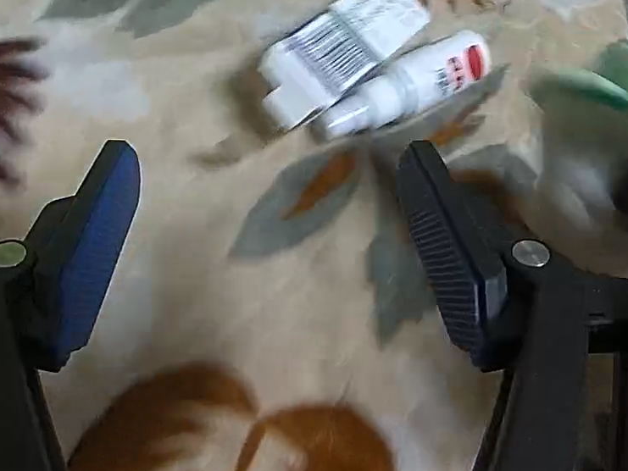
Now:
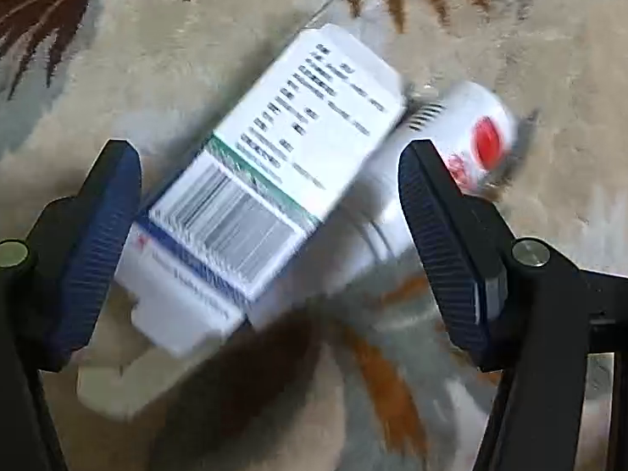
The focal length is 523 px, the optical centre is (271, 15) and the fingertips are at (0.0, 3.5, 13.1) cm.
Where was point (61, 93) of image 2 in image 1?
out of view
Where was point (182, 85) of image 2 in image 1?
[294, 4]
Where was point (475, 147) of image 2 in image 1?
[468, 62]
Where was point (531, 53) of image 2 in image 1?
[506, 33]
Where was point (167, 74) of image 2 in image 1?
out of view
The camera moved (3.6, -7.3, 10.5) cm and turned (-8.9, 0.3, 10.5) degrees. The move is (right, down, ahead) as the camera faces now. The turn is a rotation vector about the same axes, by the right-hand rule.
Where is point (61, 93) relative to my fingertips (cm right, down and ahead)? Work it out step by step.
Match in image 1: out of view, so can't triangulate
Estimated depth ≈ 17.5 cm
Right of the camera ≈ -7.5 cm
Down from the camera ≈ 2.8 cm
Offset = (right, down, depth) - fingertips = (-7.5, 2.8, 17.5) - (0.0, 3.5, 13.1) = (-7.5, -0.7, 4.4) cm
Between the fingers? no
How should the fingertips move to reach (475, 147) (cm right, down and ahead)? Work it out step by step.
Match in image 1: (468, 62)
Lens distortion: large, but it mostly cancels out here
Without the rotation = (468, 62) rotated by (8.9, -0.3, -10.5) degrees = (463, -56)
Shift in y = -56 - 147 = -203 px
Pixels from centre = -56 - 15 = -71 px
Depth = (focal length × move down - pixels from centre × move ahead) / shift = (523 × (-7.3) - (-71) × 10.5) / (-203) = (-3817.9 - (-745.5)) / (-203) = -3072.4 / (-203) = 15.1 cm
Right of the camera ≈ 6.4 cm
Down from the camera ≈ 4.1 cm
Offset = (right, down, depth) - fingertips = (6.4, 4.1, 15.1) - (0.0, 3.5, 13.1) = (6.4, 0.6, 2.0) cm
Between the fingers? no
